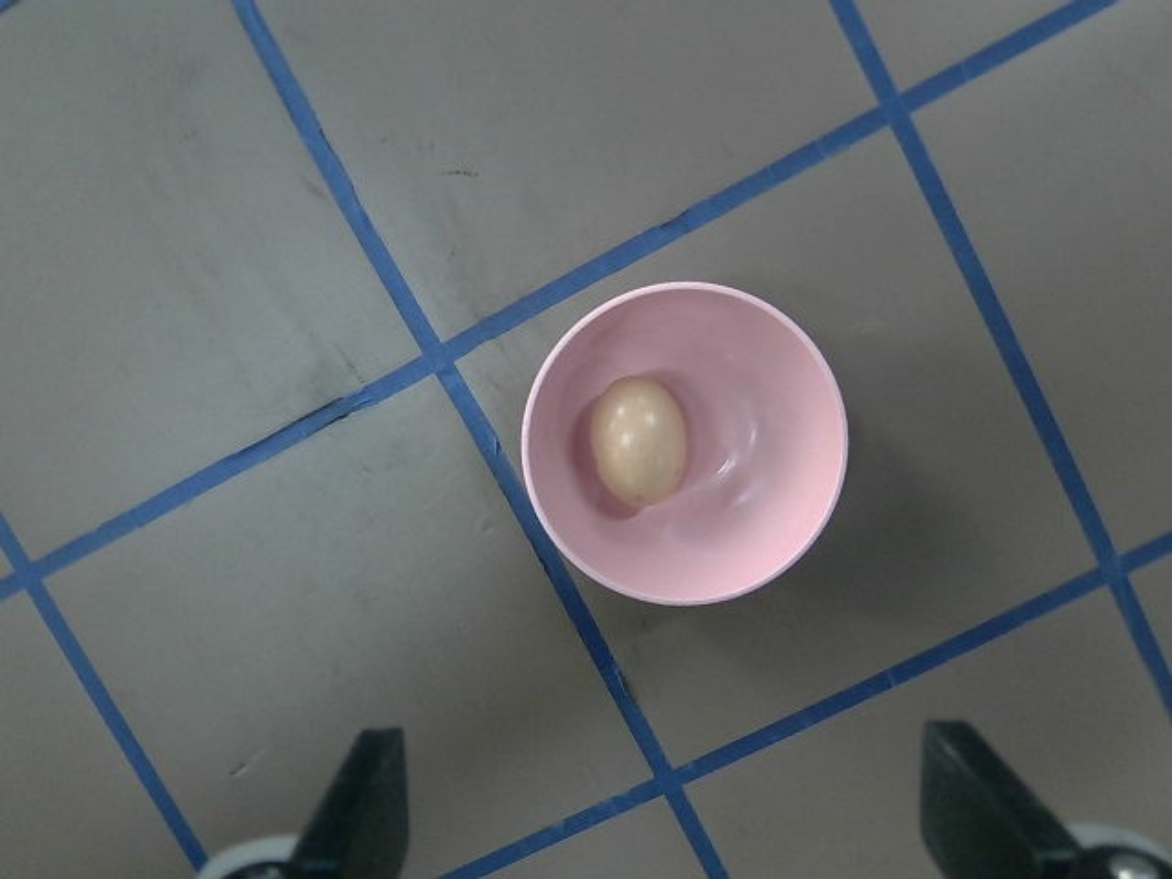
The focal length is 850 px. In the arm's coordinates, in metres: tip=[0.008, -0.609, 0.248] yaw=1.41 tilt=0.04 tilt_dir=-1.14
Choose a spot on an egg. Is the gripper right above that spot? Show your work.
Egg: at (638, 444)
Going straight down, the gripper lands at: (633, 508)
Gap right in the picture: about 0.002 m
Gap up in the picture: about 0.030 m
Picture right, in the arm's axes = (cos(yaw), sin(yaw)) = (cos(1.41), sin(1.41)) = (0.160, 0.987)
Picture up, in the arm's axes = (-sin(yaw), cos(yaw)) = (-0.987, 0.160)
Move = gap right * picture right + gap up * picture up = 0.002 * (0.160, 0.987) + 0.030 * (-0.987, 0.160) = (-0.029, 0.007) m
New position = tip + move = (0.008, -0.609) + (-0.029, 0.007) = (-0.021, -0.602) m
Length of the move = sqrt((-0.029)^2 + 0.007^2) = 0.030 m
Lined up (within 0.02 m)? 0.030 >= 0.02, so no
